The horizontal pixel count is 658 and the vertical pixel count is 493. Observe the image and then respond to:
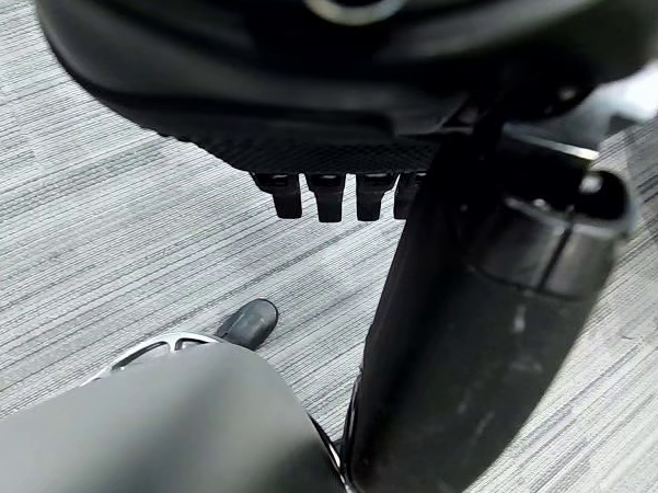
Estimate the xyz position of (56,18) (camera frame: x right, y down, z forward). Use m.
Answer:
(-0.038, -0.032, 0.050)

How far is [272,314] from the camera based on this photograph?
55.8 cm

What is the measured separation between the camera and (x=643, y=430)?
69.1 cm

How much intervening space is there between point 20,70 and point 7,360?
46.6 centimetres

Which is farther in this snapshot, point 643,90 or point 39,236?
point 39,236

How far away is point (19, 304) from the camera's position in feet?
1.77

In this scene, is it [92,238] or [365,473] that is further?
[92,238]

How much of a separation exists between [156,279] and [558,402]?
0.82 m

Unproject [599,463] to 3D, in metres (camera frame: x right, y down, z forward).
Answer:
(0.585, 0.470, 0.654)

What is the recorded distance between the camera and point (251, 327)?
21.28 inches

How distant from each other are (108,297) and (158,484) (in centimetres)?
52.1

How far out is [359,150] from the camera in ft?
0.24

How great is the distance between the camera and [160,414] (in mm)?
156

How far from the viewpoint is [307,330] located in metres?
0.59

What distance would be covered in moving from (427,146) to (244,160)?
0.155ft

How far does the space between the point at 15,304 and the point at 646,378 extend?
4.140 ft

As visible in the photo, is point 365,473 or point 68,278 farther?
point 68,278

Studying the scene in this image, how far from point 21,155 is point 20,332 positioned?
10.98 inches

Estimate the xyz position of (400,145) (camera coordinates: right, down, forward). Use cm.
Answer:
(1.4, -2.0, 6.6)

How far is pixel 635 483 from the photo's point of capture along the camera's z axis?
66.5 centimetres

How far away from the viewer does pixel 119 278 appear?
56.4 centimetres

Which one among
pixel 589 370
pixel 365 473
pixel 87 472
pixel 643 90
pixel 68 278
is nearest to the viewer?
pixel 643 90

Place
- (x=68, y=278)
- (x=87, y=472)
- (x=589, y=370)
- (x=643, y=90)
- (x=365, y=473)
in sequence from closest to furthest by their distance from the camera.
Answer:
(x=643, y=90), (x=365, y=473), (x=87, y=472), (x=68, y=278), (x=589, y=370)
